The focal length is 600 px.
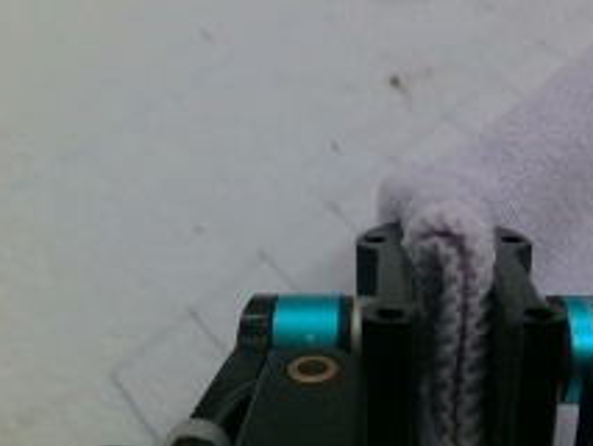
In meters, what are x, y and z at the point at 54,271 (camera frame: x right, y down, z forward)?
(-0.053, 0.011, 0.140)

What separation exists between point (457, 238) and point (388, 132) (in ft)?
0.217

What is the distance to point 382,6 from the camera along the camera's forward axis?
182 millimetres

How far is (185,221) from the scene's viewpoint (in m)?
0.144

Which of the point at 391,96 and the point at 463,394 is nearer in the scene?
the point at 463,394

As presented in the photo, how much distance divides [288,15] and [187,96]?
0.041 metres

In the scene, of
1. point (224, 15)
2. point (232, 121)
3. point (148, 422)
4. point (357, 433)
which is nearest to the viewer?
point (357, 433)

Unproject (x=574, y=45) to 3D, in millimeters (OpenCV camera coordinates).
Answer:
(81, -51, 167)

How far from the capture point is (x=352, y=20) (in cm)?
17.9

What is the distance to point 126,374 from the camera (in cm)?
12.5

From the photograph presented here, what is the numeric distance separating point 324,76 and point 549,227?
77 mm

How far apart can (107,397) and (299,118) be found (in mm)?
81

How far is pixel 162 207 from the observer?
0.147m

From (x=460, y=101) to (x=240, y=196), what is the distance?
0.208 feet

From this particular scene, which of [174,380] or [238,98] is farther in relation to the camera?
[238,98]

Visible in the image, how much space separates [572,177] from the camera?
122mm

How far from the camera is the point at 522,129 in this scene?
0.128 meters

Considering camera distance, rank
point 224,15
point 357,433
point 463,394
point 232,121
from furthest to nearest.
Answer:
point 224,15, point 232,121, point 463,394, point 357,433

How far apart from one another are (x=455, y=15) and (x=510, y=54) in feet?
0.074

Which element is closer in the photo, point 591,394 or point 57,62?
point 591,394

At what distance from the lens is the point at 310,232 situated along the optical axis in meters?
0.139

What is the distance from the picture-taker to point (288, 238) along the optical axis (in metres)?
0.139

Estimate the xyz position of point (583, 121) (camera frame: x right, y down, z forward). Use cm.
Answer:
(6.5, -2.3, 13.0)
